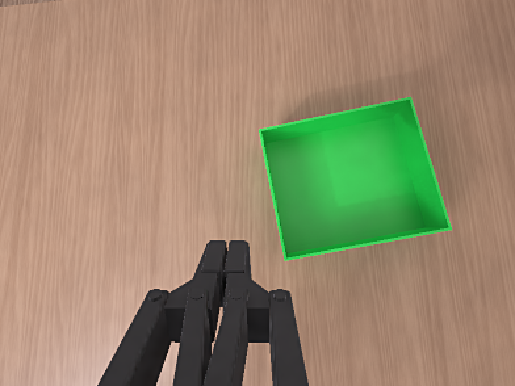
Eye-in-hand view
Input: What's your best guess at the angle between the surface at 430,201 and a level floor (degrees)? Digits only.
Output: 90
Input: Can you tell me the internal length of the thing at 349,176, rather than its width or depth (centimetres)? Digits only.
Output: 11.2
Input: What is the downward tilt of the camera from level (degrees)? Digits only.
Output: 81
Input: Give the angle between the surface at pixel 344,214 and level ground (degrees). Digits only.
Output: 0
